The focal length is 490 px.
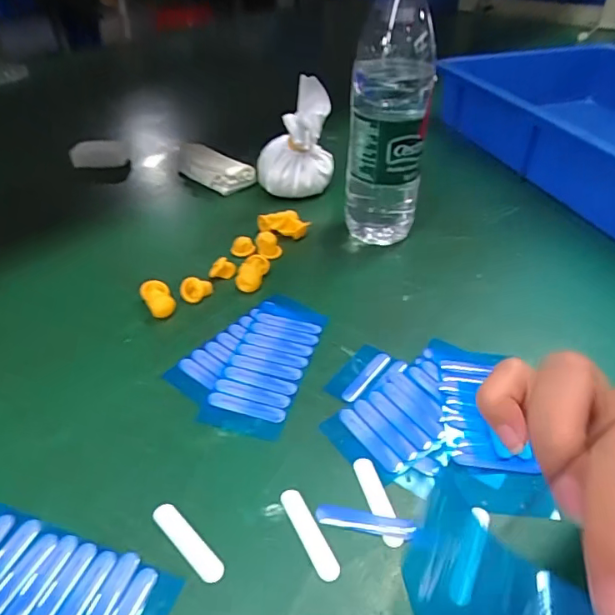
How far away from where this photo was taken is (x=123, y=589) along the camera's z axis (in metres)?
0.236

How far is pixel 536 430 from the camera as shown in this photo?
146mm

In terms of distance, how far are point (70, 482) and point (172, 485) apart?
5.8 centimetres

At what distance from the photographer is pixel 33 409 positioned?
1.043ft

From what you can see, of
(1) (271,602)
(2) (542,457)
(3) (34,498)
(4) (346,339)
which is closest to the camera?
(2) (542,457)

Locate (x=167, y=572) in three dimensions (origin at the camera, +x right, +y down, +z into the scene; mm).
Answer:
(-69, 130, 242)

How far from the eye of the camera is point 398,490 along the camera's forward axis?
0.274 metres

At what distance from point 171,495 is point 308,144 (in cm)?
35.8

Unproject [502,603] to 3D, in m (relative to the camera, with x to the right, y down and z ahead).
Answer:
(0.090, 0.137, 0.227)

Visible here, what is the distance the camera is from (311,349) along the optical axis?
355 millimetres

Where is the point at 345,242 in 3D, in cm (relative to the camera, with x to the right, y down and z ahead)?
(3.6, -6.1, 46.2)

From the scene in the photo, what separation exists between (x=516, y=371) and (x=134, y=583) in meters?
0.203

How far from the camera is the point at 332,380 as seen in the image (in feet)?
1.102

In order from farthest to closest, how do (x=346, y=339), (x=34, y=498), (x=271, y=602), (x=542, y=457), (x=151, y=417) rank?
(x=346, y=339), (x=151, y=417), (x=34, y=498), (x=271, y=602), (x=542, y=457)

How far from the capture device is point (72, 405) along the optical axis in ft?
1.059

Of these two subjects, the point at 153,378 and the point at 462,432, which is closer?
the point at 462,432

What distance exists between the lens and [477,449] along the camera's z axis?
28.9cm

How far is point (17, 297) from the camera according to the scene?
1074 mm

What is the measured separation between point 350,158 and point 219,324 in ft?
0.602

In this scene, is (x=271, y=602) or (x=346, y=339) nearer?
(x=271, y=602)

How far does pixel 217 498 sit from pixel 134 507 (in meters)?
0.045

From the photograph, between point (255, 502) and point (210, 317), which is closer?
point (255, 502)

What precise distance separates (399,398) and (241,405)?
103mm
